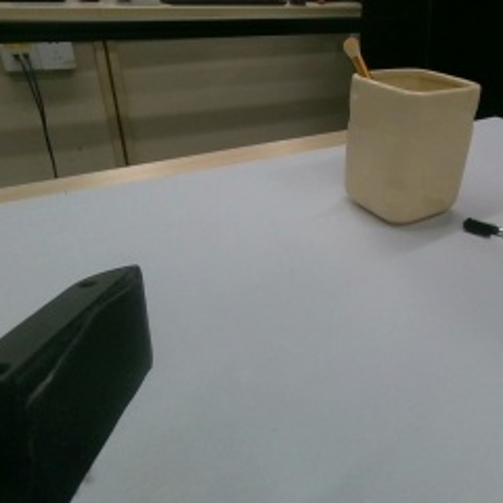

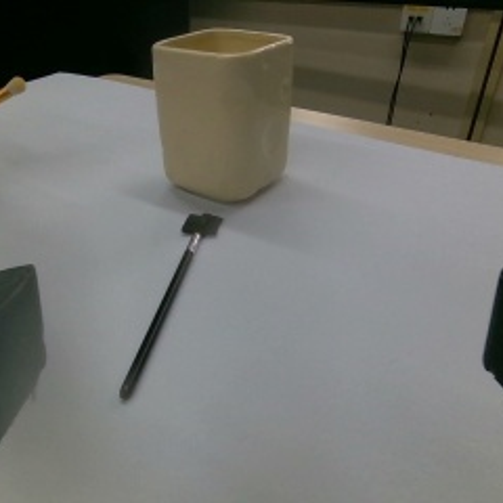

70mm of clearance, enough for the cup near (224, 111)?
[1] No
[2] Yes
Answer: [1] No
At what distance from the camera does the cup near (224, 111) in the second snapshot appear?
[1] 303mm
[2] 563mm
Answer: [1] 303mm
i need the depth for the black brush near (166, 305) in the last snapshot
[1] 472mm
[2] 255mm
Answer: [2] 255mm
